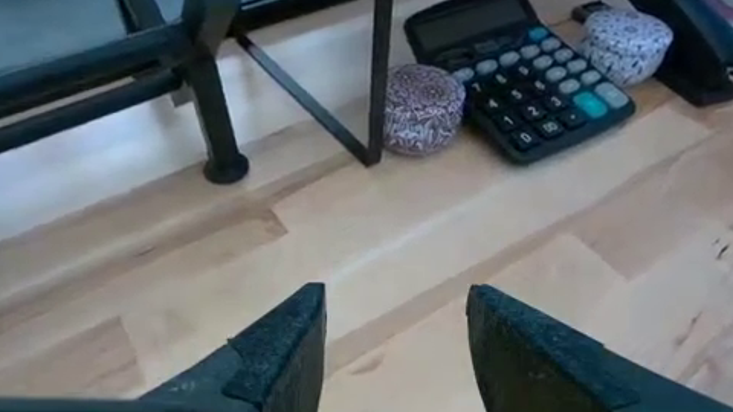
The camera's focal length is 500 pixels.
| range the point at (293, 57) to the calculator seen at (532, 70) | 7.6 inches |
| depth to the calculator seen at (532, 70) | 14.8 inches |
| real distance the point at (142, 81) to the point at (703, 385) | 13.4 inches |
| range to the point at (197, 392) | 2.3 inches |
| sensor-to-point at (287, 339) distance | 3.0 inches |
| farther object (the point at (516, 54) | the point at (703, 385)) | the point at (516, 54) |
